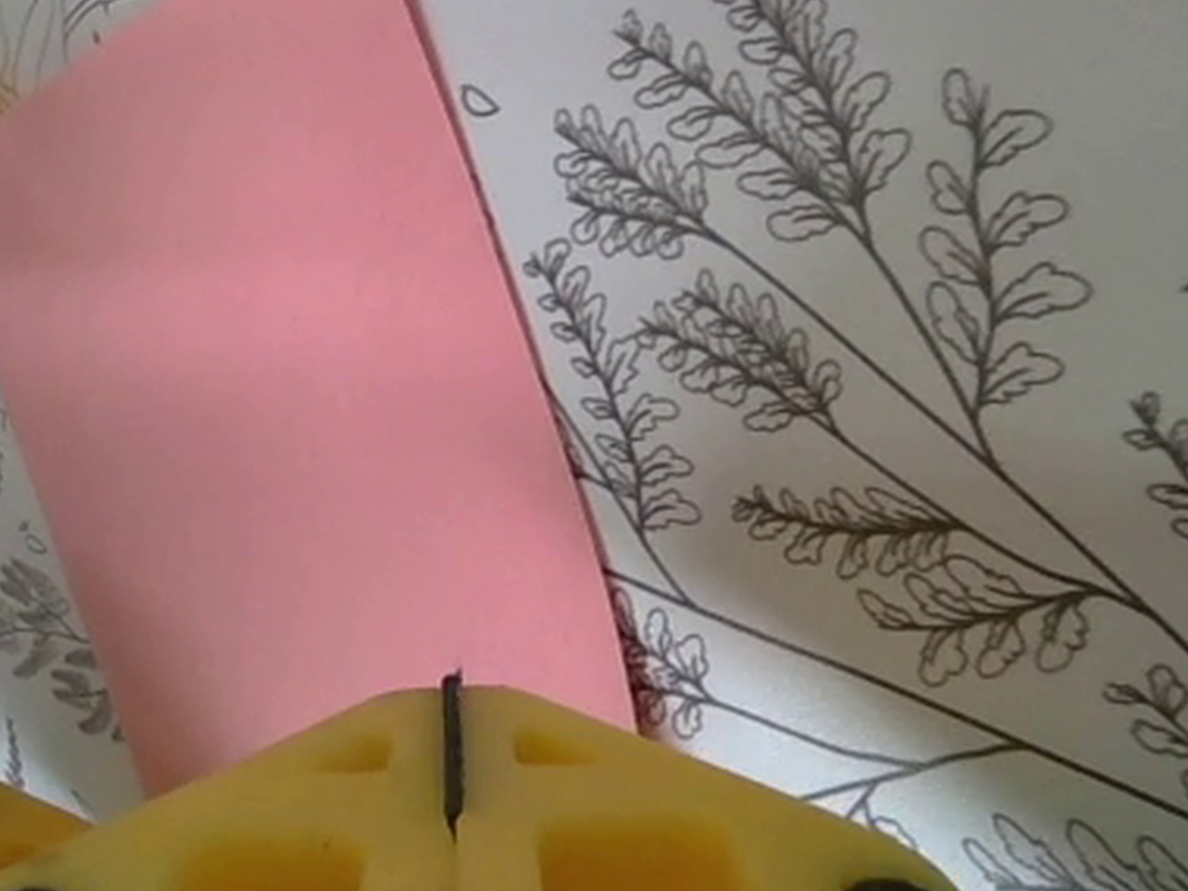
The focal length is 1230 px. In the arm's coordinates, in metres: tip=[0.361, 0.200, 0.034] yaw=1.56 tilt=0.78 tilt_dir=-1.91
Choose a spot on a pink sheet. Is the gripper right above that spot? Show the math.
Pink sheet: pixel (223, 251)
Spot straight below the gripper: (623, 636)
Gap right in the image ≈ -0.053 m
Gap up in the image ≈ 0.029 m
Image right, in the arm's axes = (cos(yaw), sin(yaw)) = (cos(1.56), sin(1.56)) = (0.011, 1.000)
Image up, in the arm's axes = (-sin(yaw), cos(yaw)) = (-1.000, 0.011)
Move = gap right · image right + gap up · image up = -0.053 · (0.011, 1.000) + 0.029 · (-1.000, 0.011) = (-0.030, -0.053) m
New position = tip + move = (0.361, 0.200) + (-0.030, -0.053) = (0.331, 0.147) m
Length of the move = √((-0.030)² + (-0.053)²) = 0.061 m
Lined up (within 0.02 m)? 0.061 ≥ 0.02, so no
